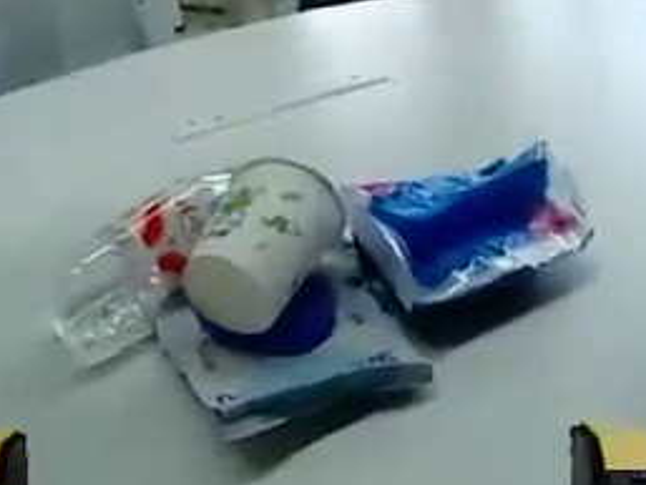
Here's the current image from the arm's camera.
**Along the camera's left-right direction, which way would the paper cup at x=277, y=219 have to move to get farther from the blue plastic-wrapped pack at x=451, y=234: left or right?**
left

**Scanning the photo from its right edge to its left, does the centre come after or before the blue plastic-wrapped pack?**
after

